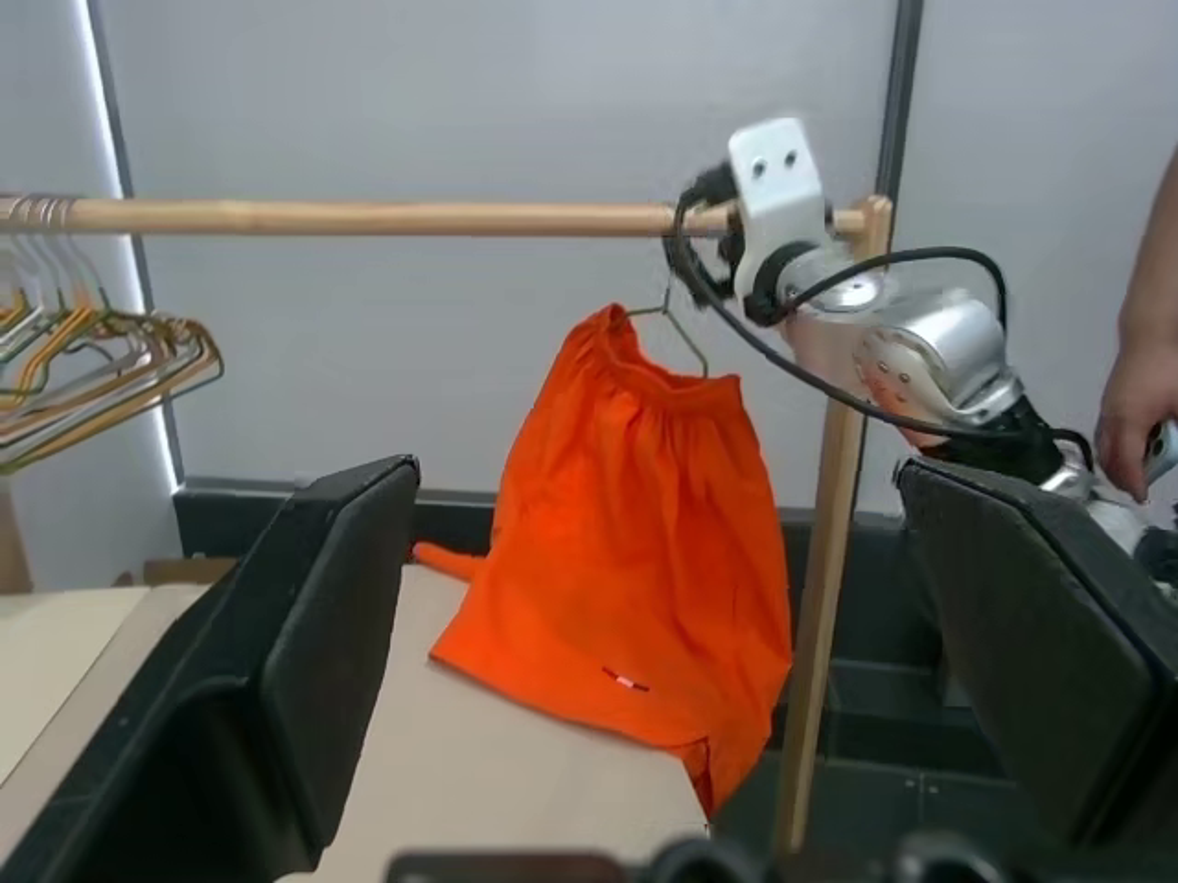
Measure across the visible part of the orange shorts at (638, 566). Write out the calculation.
Actual span ≈ 26.5 cm
Edges: (551, 714), (741, 394)
Span in pixels = √((741 − 551)² + (714 − 394)²) = 372 px
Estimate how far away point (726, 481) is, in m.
0.558
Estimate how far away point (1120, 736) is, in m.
0.064
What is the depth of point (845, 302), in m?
0.367
